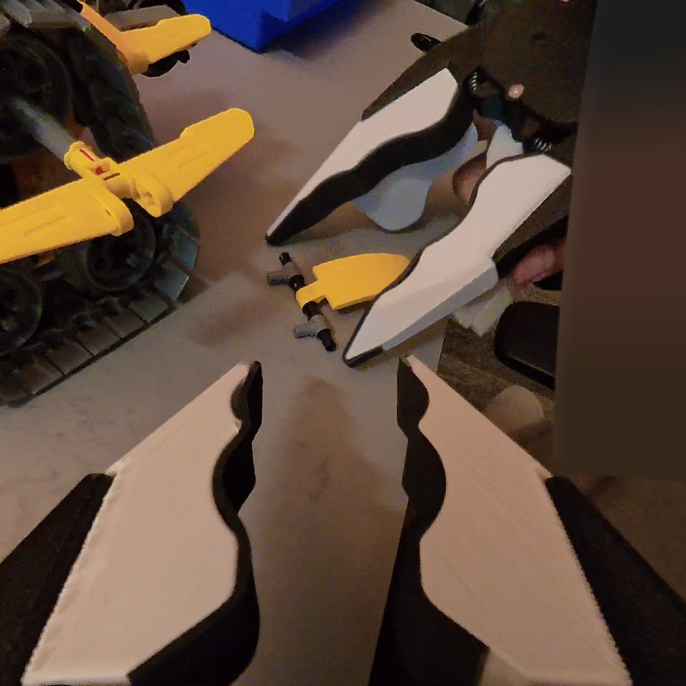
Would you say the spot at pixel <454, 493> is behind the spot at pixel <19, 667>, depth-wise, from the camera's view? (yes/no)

Yes.

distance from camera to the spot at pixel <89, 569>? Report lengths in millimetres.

71 millimeters.

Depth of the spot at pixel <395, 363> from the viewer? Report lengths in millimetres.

235 millimeters.

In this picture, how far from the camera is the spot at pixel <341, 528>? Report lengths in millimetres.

177 millimeters.

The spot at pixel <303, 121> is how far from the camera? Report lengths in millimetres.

337 millimeters.

